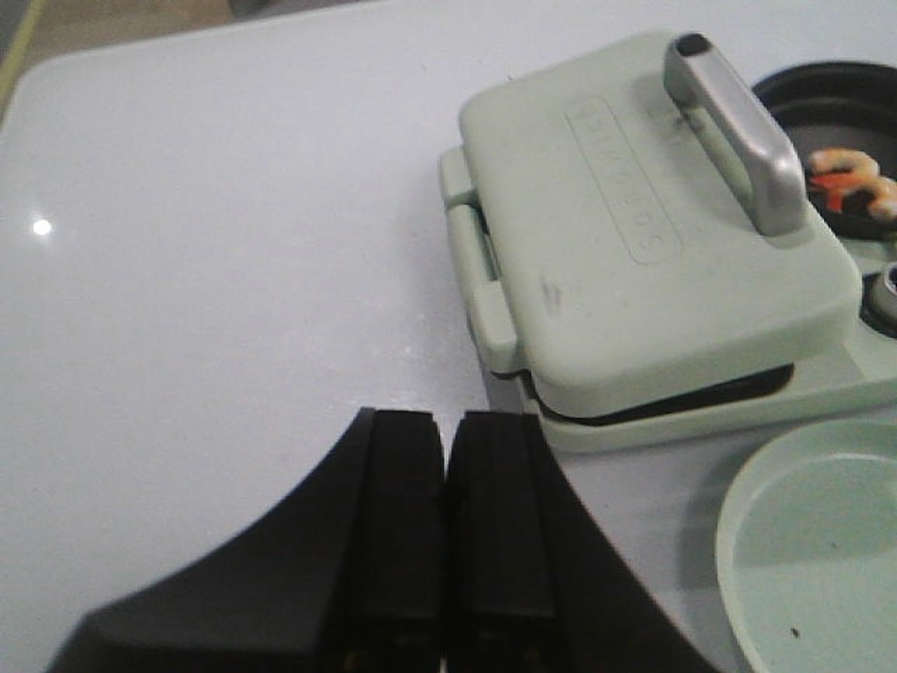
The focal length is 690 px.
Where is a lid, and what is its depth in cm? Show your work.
Location: (667, 262)
Opposite edges: (494, 263), (803, 174)
Apparent size = √((803 - 494)² + (263 - 174)²) = 322 px
Physical size ≈ 16.3 cm
Distance = focal length · physical size / apparent size = 690 · 16.3 / 322 = 34.9 cm
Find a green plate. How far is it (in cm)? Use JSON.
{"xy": [808, 519], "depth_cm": 37.4}
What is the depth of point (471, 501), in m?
0.09
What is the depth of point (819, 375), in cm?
37.0
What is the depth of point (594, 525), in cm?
8.7
